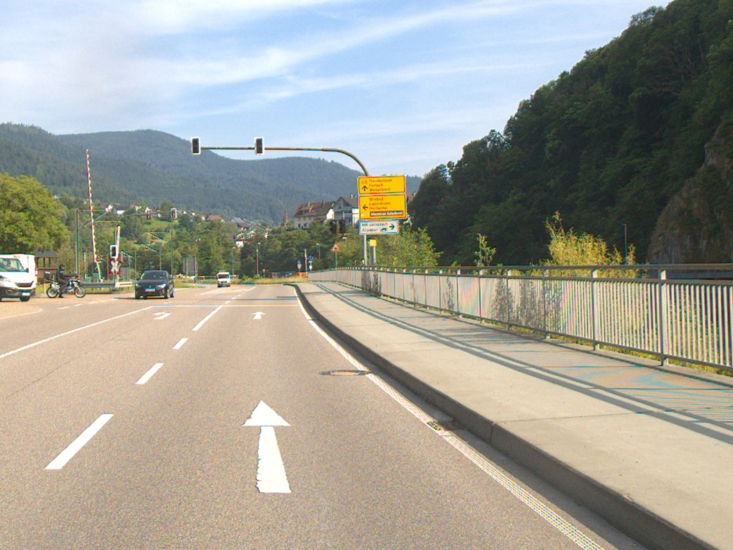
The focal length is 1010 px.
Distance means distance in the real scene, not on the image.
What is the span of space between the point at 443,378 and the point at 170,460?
544cm

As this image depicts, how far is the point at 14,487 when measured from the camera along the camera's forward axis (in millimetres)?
7045

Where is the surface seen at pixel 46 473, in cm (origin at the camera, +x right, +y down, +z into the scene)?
(-245, 145, 756)

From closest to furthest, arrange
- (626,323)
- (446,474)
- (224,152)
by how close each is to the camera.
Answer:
(446,474) → (626,323) → (224,152)

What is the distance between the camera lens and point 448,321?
80.3ft

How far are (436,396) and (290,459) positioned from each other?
12.1 feet

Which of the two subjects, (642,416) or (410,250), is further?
(410,250)

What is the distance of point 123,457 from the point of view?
827cm

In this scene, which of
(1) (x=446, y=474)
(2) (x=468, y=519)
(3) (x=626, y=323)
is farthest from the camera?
(3) (x=626, y=323)

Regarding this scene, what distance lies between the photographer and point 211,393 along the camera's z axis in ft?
41.9

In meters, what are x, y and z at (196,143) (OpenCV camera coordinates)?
(-7.93, -5.85, 46.51)

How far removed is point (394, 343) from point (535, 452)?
35.6 feet

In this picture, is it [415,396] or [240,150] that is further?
[240,150]

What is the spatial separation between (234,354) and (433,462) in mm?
11108

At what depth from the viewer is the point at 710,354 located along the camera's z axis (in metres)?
11.7

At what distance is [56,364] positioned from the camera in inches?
645

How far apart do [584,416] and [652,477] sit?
2534mm

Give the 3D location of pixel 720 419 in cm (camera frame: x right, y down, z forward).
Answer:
(298, 116, 882)

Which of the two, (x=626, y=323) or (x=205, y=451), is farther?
(x=626, y=323)

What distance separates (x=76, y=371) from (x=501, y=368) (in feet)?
21.2

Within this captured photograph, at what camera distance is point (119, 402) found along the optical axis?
11.8 meters

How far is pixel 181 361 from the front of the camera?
17.3m

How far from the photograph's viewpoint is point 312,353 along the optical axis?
63.4ft
